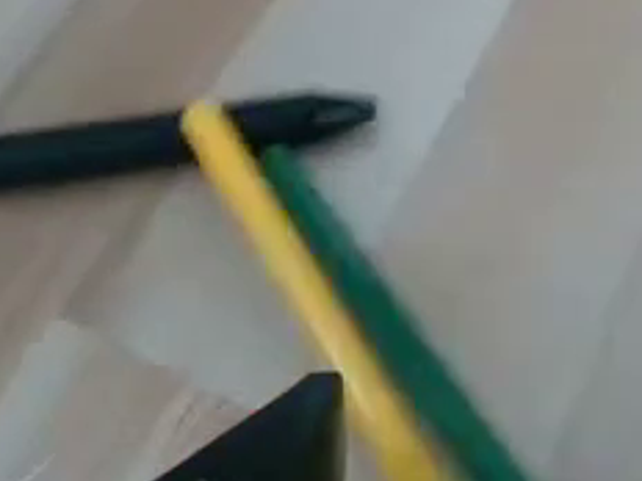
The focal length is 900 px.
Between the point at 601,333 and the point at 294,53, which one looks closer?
the point at 601,333

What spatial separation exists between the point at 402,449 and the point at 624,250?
5.4 cm

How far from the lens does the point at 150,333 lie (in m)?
0.16

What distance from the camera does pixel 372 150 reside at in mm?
169

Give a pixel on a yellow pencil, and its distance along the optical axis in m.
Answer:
(397, 435), 0.140 m

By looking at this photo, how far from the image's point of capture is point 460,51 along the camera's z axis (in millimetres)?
177

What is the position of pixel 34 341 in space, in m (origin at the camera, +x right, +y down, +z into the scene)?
(-0.048, 0.017, 0.159)

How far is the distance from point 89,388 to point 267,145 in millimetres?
53

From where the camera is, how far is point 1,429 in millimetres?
153

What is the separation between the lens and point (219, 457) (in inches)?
3.17

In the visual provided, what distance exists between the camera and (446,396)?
0.15m

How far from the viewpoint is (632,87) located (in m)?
0.17

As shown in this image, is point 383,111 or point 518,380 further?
point 383,111

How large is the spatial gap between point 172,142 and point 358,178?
1.35 inches

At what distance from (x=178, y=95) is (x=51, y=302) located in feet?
0.15

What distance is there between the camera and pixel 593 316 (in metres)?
0.15

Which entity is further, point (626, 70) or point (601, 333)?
point (626, 70)

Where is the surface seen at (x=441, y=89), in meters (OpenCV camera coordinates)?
(0.024, -0.029, 0.173)

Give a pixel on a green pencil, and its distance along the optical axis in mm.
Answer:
(477, 449), 141 mm
